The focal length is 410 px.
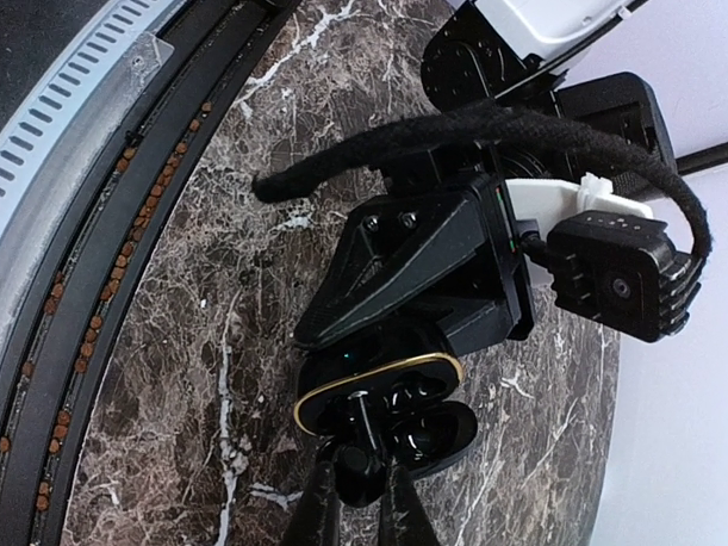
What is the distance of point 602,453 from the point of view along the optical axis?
538 millimetres

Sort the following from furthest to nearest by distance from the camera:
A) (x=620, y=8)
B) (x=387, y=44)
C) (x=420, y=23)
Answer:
(x=420, y=23) > (x=387, y=44) > (x=620, y=8)

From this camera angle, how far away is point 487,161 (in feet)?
0.522

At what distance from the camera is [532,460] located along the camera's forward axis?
413 millimetres

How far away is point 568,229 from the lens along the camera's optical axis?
0.415ft

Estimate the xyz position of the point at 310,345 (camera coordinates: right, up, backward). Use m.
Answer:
(-0.018, -0.024, -0.132)

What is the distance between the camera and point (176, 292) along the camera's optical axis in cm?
22.9

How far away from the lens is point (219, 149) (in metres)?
0.260

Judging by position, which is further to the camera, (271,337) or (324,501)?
(271,337)

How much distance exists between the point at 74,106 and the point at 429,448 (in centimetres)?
27.0

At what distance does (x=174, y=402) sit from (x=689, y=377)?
0.732 meters

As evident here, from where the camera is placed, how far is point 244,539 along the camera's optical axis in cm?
22.0

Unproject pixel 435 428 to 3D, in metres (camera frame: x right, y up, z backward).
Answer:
(0.023, -0.049, -0.122)

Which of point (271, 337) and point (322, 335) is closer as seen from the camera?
point (322, 335)

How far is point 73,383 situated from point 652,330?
269mm

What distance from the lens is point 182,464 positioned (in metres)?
0.210

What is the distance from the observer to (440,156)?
16.5 centimetres

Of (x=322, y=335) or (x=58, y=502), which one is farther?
(x=58, y=502)

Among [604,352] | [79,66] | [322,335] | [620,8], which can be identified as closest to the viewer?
[322,335]

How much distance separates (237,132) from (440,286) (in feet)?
0.604

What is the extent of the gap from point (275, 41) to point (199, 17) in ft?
0.225

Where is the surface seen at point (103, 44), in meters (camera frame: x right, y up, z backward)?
(-0.180, 0.158, -0.212)

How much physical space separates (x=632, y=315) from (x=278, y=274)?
0.215 meters
